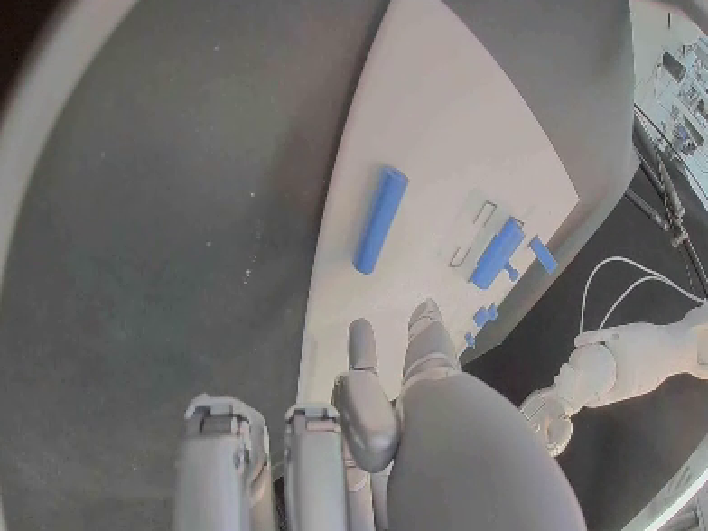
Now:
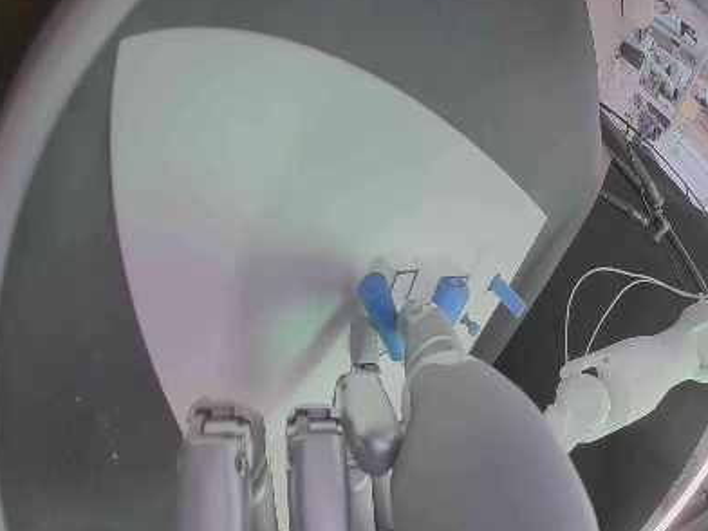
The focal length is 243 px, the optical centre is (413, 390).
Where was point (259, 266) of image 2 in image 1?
[417, 160]
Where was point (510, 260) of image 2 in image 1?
[547, 226]
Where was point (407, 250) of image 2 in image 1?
[490, 189]
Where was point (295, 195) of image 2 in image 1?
[450, 125]
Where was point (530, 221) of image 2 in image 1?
[566, 198]
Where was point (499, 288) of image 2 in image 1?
[537, 246]
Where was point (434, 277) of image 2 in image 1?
[505, 214]
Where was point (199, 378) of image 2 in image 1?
[349, 225]
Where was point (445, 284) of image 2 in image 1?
[509, 224]
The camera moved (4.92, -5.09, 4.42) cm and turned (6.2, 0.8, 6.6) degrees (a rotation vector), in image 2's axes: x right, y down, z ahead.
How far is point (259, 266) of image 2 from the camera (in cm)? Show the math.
In image 1: (417, 160)
Lens distortion: too large to triangulate
Depth ≈ 7.8 cm
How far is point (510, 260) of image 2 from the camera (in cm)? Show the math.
In image 1: (547, 226)
Lens distortion: too large to triangulate
Depth ≈ 27.7 cm
